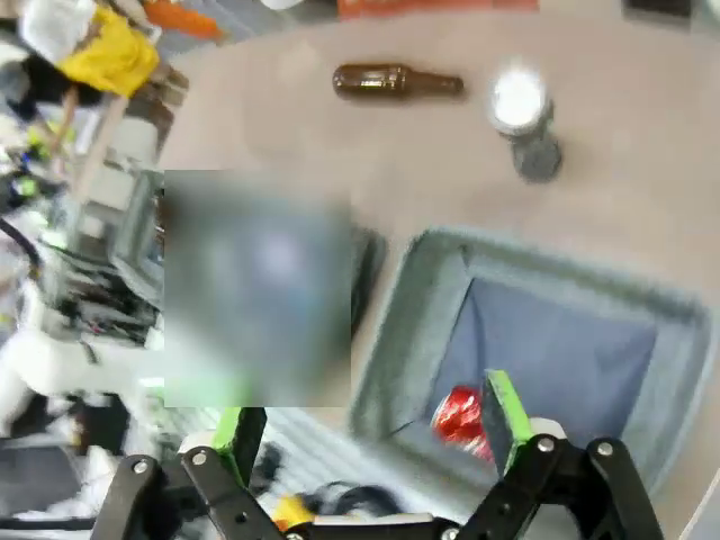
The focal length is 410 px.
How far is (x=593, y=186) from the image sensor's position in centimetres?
36.6

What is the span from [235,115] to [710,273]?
816 millimetres

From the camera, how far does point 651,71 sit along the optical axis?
33.5 centimetres

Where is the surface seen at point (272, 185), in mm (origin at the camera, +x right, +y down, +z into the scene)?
(-143, -150, 639)

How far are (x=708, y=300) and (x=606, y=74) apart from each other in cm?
27.1

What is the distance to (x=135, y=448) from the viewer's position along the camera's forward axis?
0.879 meters

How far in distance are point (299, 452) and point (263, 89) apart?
2.227 ft

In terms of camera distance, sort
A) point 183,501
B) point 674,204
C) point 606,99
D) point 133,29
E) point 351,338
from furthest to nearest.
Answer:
point 133,29 → point 351,338 → point 606,99 → point 674,204 → point 183,501

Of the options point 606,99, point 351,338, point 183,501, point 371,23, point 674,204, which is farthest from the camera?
point 371,23

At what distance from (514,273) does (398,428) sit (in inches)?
7.89

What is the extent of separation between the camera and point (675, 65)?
12.51 inches

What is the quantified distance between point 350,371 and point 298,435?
274mm

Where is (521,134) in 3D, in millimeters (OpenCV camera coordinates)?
(131, -117, 303)

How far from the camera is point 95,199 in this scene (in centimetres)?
239.7

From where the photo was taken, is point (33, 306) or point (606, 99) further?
point (33, 306)

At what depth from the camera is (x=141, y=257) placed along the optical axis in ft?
2.730

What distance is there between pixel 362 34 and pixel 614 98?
42.1 cm

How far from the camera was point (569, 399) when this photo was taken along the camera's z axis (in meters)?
0.336

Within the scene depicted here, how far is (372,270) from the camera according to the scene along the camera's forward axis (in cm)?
49.0

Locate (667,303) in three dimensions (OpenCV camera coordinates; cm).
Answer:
(25.9, 2.1, 27.7)

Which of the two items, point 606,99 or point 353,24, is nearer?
point 606,99

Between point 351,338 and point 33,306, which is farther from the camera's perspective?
point 33,306

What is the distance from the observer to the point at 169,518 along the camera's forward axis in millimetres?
89
